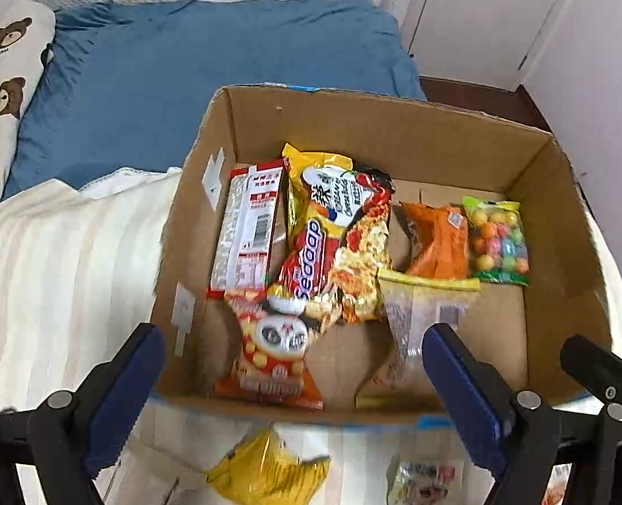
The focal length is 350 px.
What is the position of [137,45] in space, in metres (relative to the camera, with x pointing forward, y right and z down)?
(0.937, -0.586, -0.697)

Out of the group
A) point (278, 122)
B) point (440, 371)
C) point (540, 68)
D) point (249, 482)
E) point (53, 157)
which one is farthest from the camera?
point (540, 68)

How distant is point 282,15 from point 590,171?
1.704 m

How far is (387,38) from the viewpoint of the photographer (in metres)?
1.039

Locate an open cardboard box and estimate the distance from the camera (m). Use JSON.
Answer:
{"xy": [405, 118], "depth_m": 0.294}

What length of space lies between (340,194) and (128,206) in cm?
21.8

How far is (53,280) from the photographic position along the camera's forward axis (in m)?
0.272

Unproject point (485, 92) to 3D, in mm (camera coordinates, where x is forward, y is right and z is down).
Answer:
(1787, 1077, -943)

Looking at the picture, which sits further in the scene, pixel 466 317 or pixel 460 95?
pixel 460 95

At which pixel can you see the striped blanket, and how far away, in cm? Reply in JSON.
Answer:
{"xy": [48, 274], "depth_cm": 27.2}

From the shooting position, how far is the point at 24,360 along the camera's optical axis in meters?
0.242

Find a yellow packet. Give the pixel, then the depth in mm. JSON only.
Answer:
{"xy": [270, 475], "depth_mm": 237}

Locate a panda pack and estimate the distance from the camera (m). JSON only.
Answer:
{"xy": [278, 354], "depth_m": 0.242}

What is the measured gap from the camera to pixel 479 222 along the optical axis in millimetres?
331

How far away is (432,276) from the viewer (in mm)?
299

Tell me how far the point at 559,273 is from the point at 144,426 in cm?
39.7

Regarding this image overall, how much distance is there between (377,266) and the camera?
0.301m

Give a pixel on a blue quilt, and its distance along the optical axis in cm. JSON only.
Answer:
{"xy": [203, 61], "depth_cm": 93.5}

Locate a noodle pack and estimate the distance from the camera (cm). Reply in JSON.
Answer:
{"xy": [336, 228], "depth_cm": 29.6}

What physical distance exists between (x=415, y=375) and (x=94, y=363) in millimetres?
272

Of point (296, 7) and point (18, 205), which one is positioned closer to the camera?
point (18, 205)

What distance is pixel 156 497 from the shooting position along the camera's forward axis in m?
0.225

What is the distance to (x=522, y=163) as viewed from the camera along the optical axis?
32.5cm
